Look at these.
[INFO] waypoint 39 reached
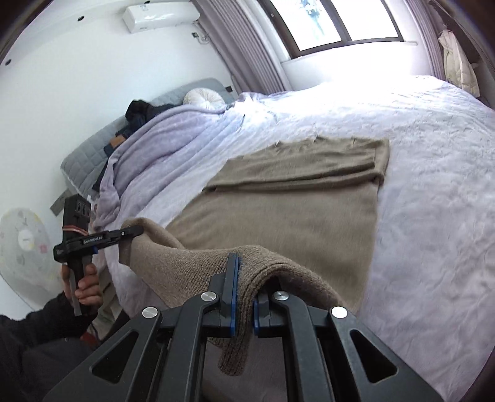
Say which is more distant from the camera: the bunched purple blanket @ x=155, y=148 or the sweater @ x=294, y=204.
the bunched purple blanket

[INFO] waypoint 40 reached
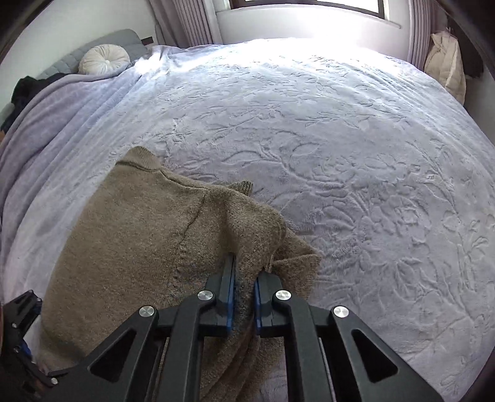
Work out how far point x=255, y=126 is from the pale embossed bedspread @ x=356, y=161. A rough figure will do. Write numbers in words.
one hundred thirty-three millimetres

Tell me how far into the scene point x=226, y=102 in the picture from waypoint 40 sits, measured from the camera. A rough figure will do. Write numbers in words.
two hundred eighty-eight millimetres

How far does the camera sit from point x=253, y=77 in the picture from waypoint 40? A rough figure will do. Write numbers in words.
three hundred fifty-four millimetres

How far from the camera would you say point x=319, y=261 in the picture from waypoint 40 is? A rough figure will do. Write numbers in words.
one hundred eighteen millimetres

